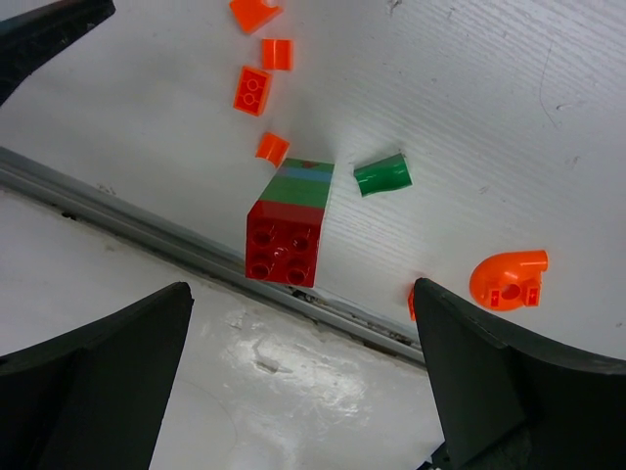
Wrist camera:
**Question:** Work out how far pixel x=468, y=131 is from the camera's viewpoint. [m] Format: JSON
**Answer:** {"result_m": 0.227}

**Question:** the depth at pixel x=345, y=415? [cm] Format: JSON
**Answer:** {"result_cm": 34.1}

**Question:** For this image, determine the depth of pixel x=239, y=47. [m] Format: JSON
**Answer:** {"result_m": 0.219}

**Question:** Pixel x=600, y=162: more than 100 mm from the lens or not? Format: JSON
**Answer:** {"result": true}

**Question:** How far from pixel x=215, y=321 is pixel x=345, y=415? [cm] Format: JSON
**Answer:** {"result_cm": 14.4}

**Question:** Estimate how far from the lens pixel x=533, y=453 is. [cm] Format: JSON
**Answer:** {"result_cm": 7.1}

